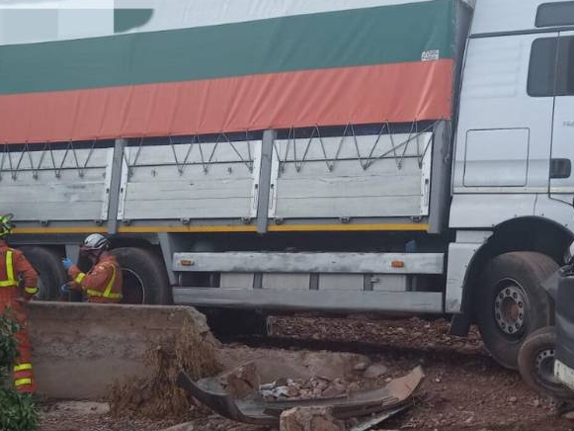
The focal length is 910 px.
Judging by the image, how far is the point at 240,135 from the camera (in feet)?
28.3

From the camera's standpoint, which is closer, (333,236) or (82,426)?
(82,426)

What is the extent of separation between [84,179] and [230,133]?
1778 millimetres

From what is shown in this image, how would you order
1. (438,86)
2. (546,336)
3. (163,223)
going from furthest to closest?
(163,223), (438,86), (546,336)

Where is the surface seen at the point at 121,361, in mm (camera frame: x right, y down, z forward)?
(-1275, 1131, 7220)

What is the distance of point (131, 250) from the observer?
9.27m

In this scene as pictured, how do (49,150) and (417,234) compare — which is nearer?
(417,234)

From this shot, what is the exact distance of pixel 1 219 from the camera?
835cm

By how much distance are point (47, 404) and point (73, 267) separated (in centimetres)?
224

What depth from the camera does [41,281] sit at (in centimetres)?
984

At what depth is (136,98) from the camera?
929 centimetres

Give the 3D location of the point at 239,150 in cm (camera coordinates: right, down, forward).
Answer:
(-43, -60, 860)

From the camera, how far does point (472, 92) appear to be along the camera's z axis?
24.8 feet

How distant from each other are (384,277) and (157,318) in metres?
2.02

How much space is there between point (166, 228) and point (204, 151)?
0.85 meters

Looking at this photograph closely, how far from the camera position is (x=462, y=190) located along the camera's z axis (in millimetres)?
7478

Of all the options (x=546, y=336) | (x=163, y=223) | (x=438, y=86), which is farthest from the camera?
(x=163, y=223)

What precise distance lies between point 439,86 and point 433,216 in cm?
110

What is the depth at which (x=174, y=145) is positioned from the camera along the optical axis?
902 cm

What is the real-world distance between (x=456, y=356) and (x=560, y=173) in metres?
2.35

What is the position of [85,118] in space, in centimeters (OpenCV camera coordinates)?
(-204, -99, 959)

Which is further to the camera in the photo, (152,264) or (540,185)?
(152,264)

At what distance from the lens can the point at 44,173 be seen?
9782 millimetres
